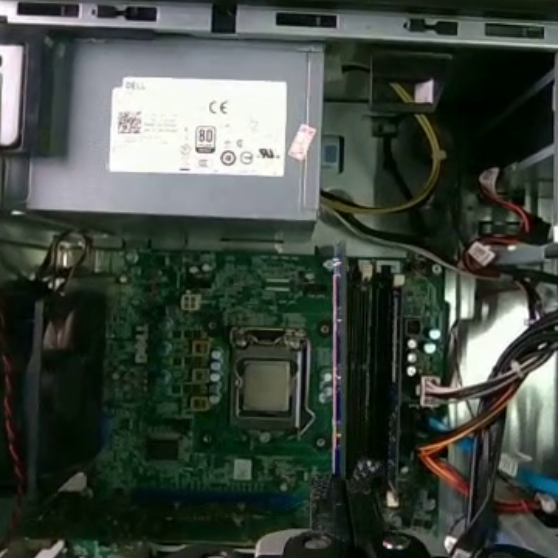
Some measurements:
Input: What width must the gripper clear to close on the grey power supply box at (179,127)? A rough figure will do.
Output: 8 centimetres or so.
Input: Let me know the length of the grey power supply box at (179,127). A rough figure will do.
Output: Roughly 12 centimetres.
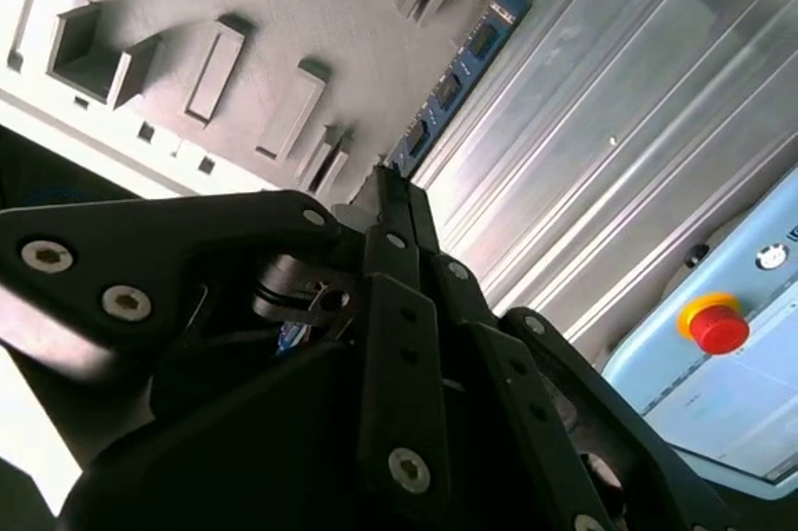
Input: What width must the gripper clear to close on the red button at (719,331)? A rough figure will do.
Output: 3 centimetres or so.
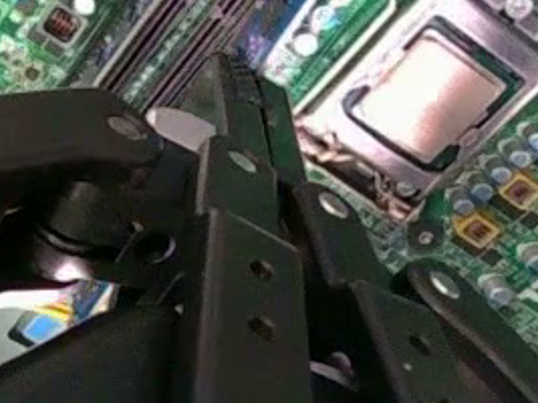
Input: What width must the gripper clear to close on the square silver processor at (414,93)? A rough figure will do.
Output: 6 centimetres or so.
